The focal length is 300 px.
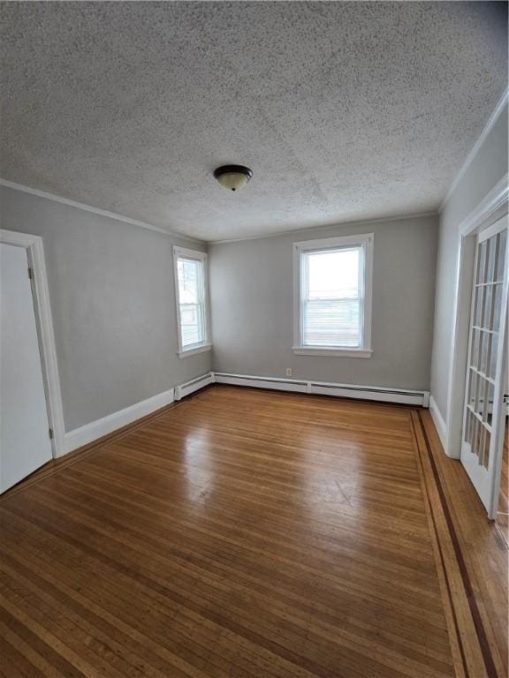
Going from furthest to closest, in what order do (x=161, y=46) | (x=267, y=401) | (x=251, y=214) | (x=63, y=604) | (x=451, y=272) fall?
(x=267, y=401) → (x=251, y=214) → (x=451, y=272) → (x=63, y=604) → (x=161, y=46)

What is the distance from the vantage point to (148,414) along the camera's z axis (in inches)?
163

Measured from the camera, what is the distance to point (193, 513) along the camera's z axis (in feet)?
7.25

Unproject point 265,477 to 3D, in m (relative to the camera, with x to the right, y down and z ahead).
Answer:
(0.10, 1.22, 2.62)

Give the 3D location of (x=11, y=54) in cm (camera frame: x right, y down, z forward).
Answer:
(-105, -124, 129)

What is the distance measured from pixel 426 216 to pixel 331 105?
2.85 m

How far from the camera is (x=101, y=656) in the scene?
4.30 feet

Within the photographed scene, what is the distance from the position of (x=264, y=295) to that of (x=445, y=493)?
356 centimetres

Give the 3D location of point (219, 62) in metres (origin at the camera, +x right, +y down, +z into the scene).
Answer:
(-0.16, -1.27, 1.36)

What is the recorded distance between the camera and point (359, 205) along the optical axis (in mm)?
3508

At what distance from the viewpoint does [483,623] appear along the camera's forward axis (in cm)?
140

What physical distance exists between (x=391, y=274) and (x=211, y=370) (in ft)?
11.3

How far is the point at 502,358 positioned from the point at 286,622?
6.36 feet

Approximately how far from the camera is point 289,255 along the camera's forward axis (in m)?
4.71

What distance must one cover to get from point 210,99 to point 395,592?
282cm

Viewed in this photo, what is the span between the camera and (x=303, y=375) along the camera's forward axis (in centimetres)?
486

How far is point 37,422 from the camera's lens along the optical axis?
9.31 ft

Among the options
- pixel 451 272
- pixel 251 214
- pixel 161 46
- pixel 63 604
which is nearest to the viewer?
pixel 161 46

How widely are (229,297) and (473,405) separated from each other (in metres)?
3.82

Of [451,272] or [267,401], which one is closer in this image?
[451,272]

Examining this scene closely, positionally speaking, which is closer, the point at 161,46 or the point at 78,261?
the point at 161,46

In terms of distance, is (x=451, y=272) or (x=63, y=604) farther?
(x=451, y=272)

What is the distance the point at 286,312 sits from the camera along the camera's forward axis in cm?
485
